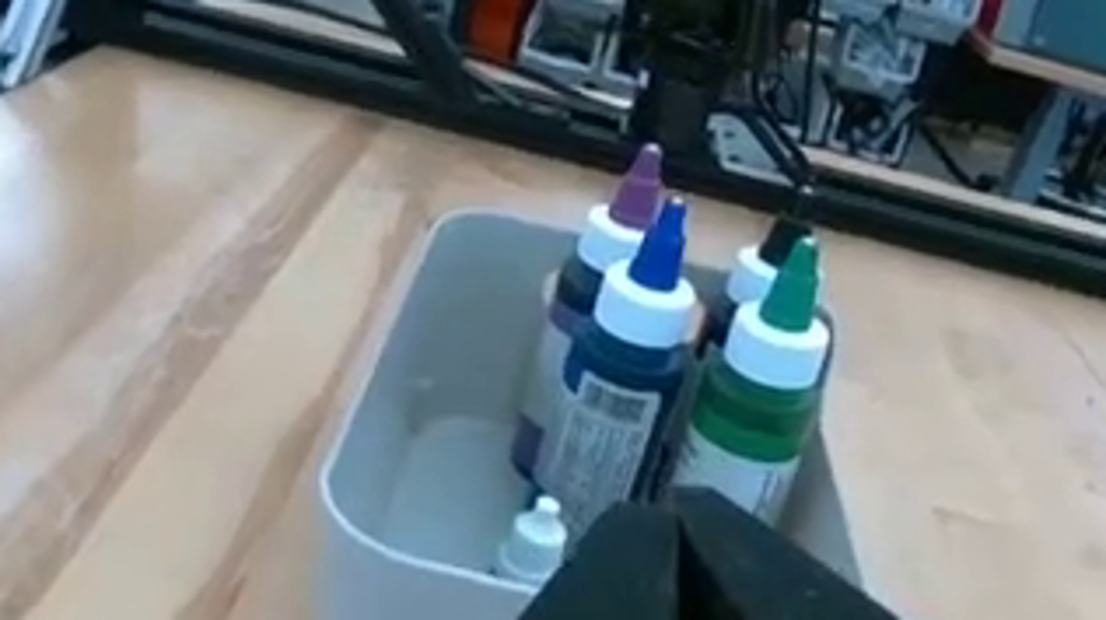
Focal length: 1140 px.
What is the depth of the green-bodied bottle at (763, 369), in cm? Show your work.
Physical span ≈ 3.0 cm
Edge pixels: (721, 354), (819, 391)
Apparent span = √((819 − 721)² + (391 − 354)²) = 105 px
Distance from the camera = focal length × physical span ÷ apparent span = 1140 × 3.0 ÷ 105 = 32.6 cm
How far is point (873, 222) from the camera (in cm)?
72.1
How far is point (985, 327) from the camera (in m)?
0.63
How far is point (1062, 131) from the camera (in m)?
2.48
